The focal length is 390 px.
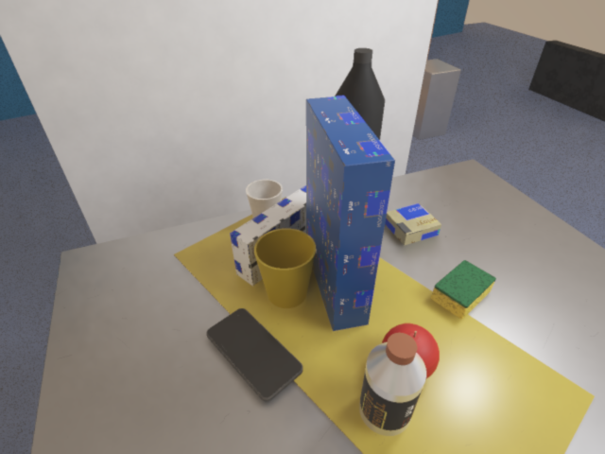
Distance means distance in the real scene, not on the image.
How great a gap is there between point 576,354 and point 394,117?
0.786 m

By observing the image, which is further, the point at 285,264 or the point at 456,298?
the point at 285,264

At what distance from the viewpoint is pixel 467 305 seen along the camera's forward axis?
56.3 centimetres

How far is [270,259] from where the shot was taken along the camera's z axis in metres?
0.613

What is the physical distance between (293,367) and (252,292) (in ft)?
0.507

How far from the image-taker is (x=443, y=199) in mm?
831

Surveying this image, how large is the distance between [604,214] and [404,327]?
7.178 feet

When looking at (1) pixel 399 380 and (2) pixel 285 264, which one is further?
(2) pixel 285 264

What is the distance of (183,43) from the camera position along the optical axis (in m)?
0.822

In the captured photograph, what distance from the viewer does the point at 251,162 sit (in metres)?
1.053

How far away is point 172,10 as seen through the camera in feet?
2.560

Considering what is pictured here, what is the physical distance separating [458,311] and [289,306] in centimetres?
25.4

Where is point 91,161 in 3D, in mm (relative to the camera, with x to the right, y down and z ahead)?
(-492, -153, 899)

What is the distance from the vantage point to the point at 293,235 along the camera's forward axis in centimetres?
60.1

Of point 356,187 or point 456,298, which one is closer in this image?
point 356,187

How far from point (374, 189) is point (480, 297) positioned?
0.301 m

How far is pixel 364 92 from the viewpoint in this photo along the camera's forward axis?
62.2 cm

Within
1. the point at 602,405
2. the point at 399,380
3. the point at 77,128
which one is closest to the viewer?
the point at 399,380

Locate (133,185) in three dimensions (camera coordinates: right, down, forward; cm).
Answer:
(-42.5, -10.4, 97.2)

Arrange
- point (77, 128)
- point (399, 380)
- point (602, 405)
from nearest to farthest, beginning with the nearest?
point (399, 380) → point (602, 405) → point (77, 128)

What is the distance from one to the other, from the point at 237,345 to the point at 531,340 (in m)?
0.423

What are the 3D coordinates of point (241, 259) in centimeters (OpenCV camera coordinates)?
(-9.8, 5.2, 61.8)

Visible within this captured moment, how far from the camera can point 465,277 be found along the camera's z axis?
606 millimetres
